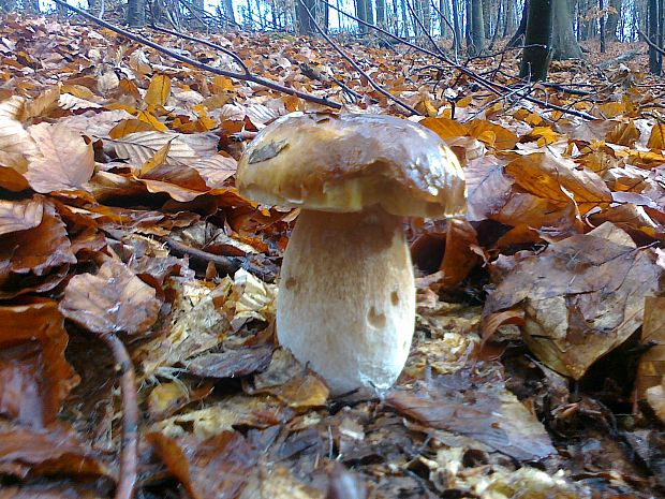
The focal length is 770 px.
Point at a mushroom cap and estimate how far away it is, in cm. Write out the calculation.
Location: (352, 166)
Opposite edges: (242, 158), (463, 175)
Size in pixels = √((463 − 242)² + (175 − 158)²) = 222 px
Actual size ≈ 9.2 cm
Depth = focal length × actual size ÷ size in pixels = 770 × 9.2 ÷ 222 = 31.9 cm
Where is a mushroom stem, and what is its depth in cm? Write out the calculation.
Location: (348, 296)
Opposite edges: (343, 215), (354, 389)
Size in pixels = √((354 − 343)² + (389 − 215)²) = 174 px
Actual size ≈ 8.2 cm
Depth = focal length × actual size ÷ size in pixels = 770 × 8.2 ÷ 174 = 36.3 cm
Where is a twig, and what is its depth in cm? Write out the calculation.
Location: (217, 260)
Opposite edges: (164, 241), (272, 278)
Size in pixels = √((272 − 164)² + (278 − 241)²) = 114 px
Actual size ≈ 6.9 cm
Depth = focal length × actual size ÷ size in pixels = 770 × 6.9 ÷ 114 = 46.6 cm
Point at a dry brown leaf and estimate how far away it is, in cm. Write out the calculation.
Location: (577, 296)
Opposite edges: (485, 320), (654, 260)
Size in pixels = √((654 − 485)² + (320 − 260)²) = 179 px
Actual size ≈ 9.4 cm
Depth = focal length × actual size ÷ size in pixels = 770 × 9.4 ÷ 179 = 40.4 cm
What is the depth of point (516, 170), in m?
0.504
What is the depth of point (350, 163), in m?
0.310
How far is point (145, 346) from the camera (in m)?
0.374
